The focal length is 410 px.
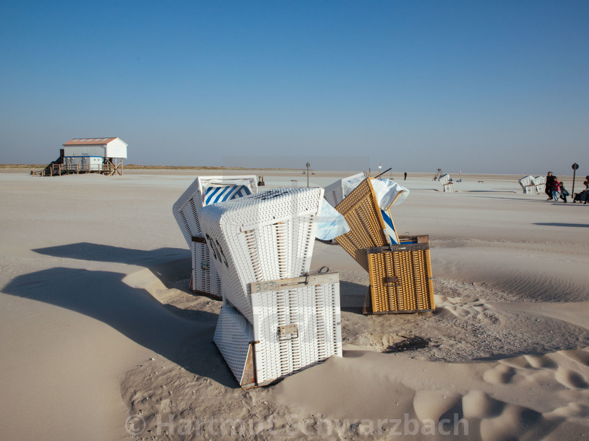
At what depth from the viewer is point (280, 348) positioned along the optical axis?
11.9 feet

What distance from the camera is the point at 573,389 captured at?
3.40 m

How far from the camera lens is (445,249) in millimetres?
9360

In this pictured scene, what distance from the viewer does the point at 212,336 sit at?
15.4ft

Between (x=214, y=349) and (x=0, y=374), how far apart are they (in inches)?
73.0

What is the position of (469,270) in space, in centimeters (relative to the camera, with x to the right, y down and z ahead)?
(327, 93, 770)

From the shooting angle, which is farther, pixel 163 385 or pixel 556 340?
pixel 556 340

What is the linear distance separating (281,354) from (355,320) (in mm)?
1945

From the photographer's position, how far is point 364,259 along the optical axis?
569 cm

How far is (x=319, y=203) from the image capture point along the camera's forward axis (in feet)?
12.2

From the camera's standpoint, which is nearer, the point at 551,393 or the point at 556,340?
the point at 551,393

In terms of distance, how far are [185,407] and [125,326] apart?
1.90 m

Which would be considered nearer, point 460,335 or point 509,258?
point 460,335

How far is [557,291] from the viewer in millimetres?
6396

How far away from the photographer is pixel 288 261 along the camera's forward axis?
371cm

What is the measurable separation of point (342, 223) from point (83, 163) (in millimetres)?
44231

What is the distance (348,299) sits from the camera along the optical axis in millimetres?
6360

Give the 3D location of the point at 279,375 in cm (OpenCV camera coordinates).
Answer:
(-13, 137, 365)

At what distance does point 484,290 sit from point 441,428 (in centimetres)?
427

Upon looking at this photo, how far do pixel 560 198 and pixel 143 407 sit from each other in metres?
26.8

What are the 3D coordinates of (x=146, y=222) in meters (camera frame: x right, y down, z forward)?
(-4.70, 0.08, 13.08)

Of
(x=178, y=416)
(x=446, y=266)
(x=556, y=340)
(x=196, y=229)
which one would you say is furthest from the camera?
(x=446, y=266)

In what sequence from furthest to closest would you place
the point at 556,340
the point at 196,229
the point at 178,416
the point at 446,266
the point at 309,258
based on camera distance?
the point at 446,266
the point at 196,229
the point at 556,340
the point at 309,258
the point at 178,416
